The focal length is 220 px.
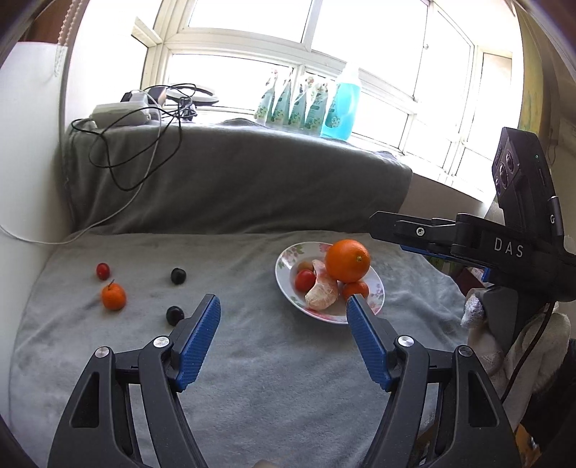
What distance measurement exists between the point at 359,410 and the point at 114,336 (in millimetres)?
303

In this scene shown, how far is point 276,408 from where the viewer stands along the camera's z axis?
0.180 meters

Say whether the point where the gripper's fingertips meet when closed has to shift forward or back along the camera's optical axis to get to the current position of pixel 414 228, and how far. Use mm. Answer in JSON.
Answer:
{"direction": "back", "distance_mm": 18}

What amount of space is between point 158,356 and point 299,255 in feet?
1.066

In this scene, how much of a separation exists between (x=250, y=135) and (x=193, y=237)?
0.213m

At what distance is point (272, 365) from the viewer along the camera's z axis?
22.4cm

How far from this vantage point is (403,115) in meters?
1.229

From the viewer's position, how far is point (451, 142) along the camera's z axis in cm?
144.4

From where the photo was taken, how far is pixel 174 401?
0.047 meters

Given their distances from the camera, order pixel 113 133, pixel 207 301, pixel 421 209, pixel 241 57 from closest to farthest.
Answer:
pixel 207 301 < pixel 113 133 < pixel 421 209 < pixel 241 57

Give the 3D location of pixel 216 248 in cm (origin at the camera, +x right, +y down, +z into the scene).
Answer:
(-11.8, 1.7, 37.9)

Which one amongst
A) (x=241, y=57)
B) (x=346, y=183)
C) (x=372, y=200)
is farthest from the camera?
(x=241, y=57)

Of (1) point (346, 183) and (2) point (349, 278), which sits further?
(1) point (346, 183)

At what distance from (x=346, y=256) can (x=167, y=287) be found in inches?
10.20

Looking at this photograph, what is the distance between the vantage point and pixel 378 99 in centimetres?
113.1

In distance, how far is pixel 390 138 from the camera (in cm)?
132.2

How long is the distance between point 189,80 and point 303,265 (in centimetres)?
109.1

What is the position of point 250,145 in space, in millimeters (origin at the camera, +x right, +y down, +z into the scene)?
(-60, -170, 374)

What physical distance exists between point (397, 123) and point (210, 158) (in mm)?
1471

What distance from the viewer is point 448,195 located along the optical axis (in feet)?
2.068

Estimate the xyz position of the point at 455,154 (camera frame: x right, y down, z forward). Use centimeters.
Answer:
(159.2, -78.7, 148.0)

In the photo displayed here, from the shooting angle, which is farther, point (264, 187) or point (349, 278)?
point (264, 187)

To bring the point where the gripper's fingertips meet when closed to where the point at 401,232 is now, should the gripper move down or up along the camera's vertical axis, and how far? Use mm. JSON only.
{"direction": "up", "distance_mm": 39}

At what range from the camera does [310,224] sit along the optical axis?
0.508m

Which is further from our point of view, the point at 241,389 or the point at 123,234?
the point at 123,234

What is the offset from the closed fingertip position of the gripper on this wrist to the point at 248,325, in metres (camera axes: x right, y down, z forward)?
(-0.045, 0.076, 0.139)

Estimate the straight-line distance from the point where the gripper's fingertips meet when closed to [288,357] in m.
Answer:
0.150
